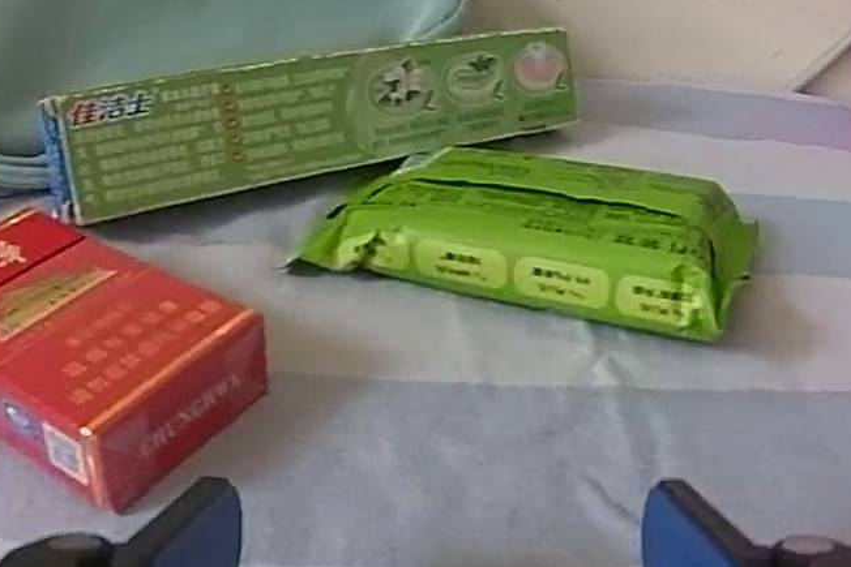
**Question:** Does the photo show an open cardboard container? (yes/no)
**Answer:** No.

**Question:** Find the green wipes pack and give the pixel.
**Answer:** 529,249

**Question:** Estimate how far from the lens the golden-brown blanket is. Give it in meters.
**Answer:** I don't see the golden-brown blanket anywhere in the frame.

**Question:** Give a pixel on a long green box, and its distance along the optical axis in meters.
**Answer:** 307,119, 0.313 metres

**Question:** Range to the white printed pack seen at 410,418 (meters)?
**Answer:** I'd need a view that shows the white printed pack, and this one doesn't.

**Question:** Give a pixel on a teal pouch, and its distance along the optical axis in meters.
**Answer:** 189,8, 0.352 metres

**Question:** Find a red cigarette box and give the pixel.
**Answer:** 72,353

